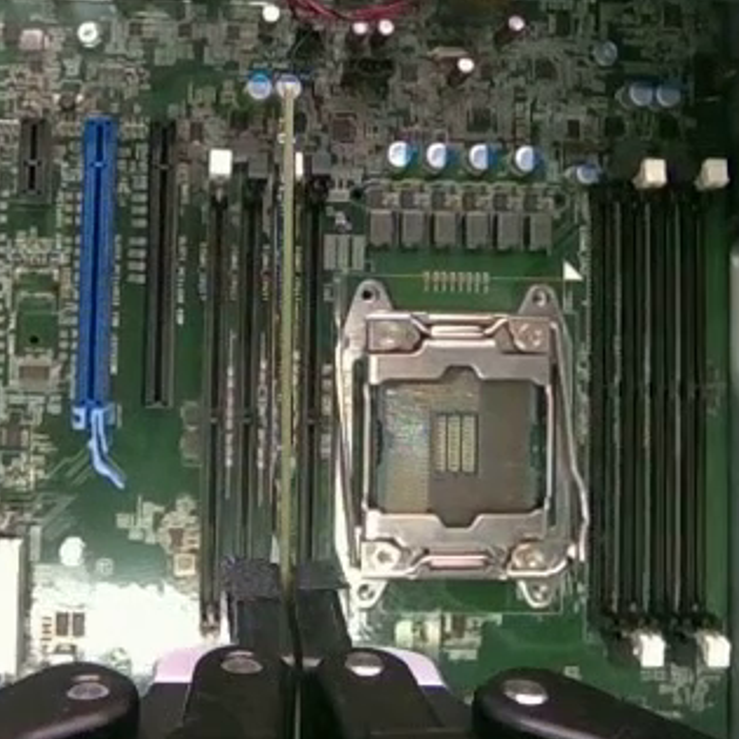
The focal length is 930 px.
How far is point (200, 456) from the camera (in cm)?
29.4
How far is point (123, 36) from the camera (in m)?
0.302
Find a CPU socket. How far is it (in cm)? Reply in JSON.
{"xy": [460, 486], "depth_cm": 29.4}
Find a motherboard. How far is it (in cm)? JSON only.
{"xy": [141, 294], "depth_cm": 29.7}
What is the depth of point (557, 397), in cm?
29.7
